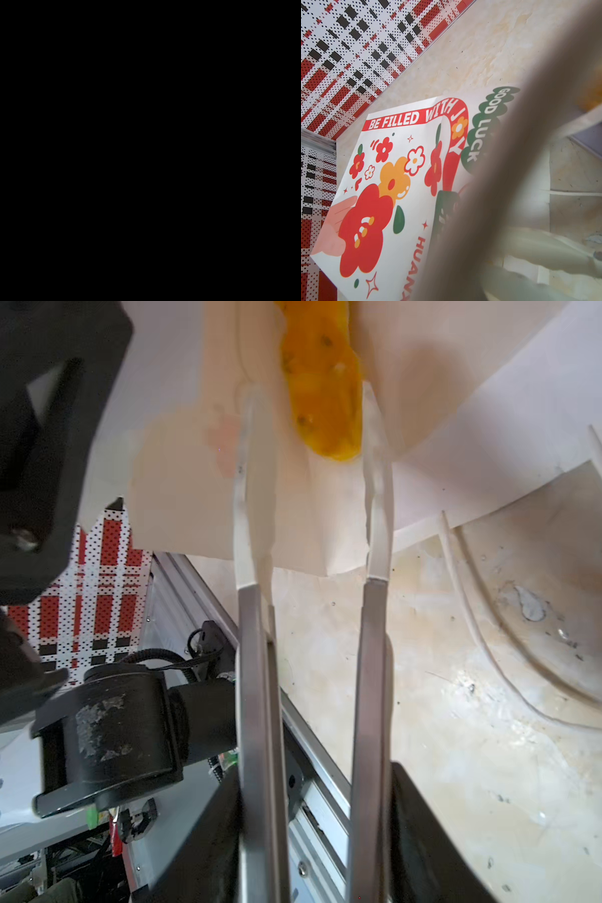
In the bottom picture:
### Measured only along the gripper's pointing direction, how far away from the fingertips is the yellow fake bread at (323, 389)?
[A] 15 centimeters [B] 30 centimeters
A

### How far do I need to slide sideways to line up with the yellow fake bread at (323, 389)? Roughly is fine.
right: 1 centimeter

